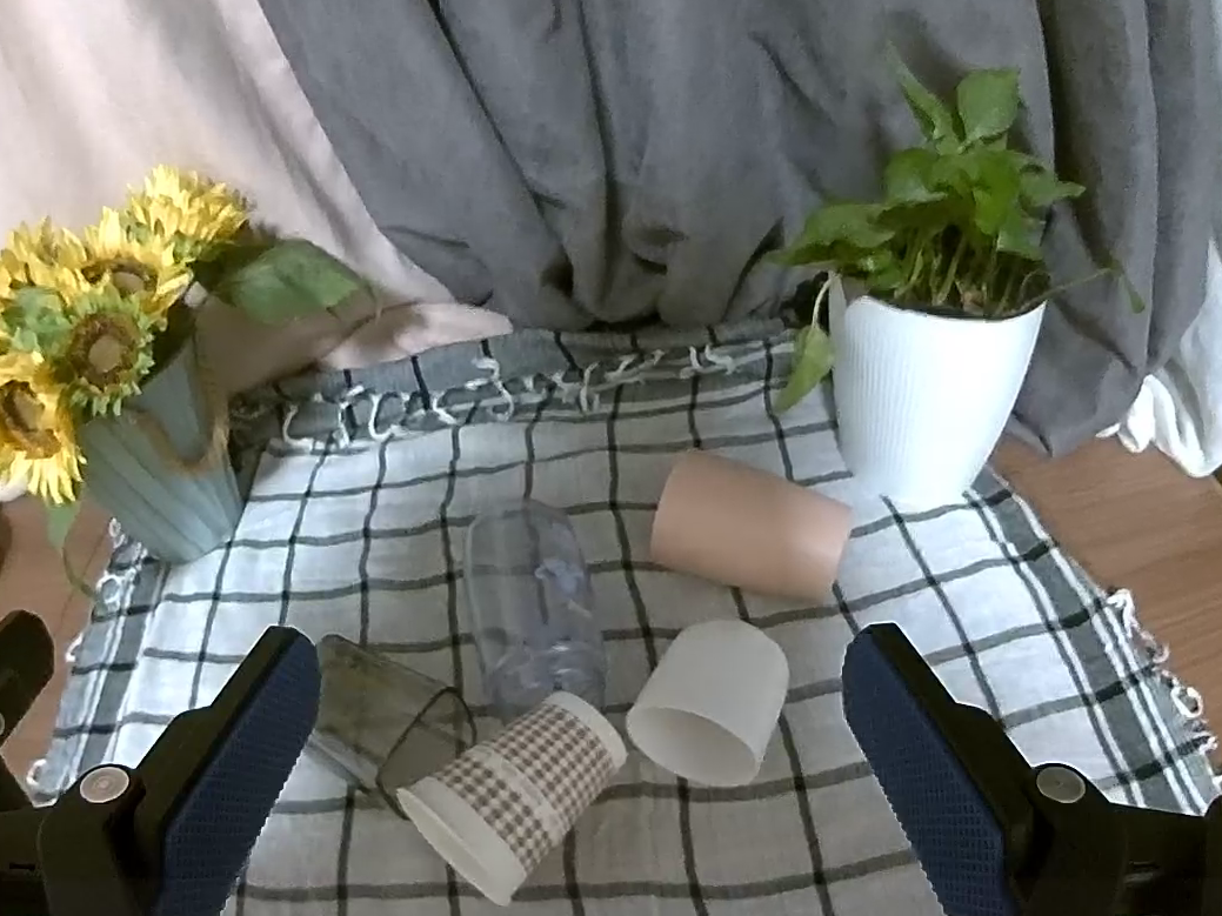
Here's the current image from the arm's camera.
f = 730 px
**Question:** To stop the houndstooth paper cup near column 513, row 797 from being pushed sideways into the white planter, which side of the houndstooth paper cup near column 513, row 797 should a stopper go on, left or right, as the camera sees it?
**Answer:** right

**Question:** Does nudging the houndstooth paper cup near column 513, row 797 on its left side, as the camera sees it, move it closer or farther, relative to the tan paper cup near column 742, row 527?
**Answer:** closer

**Question:** Should a rope on the white planter be pulled leftwards to centre it in the frame?
**Answer:** yes

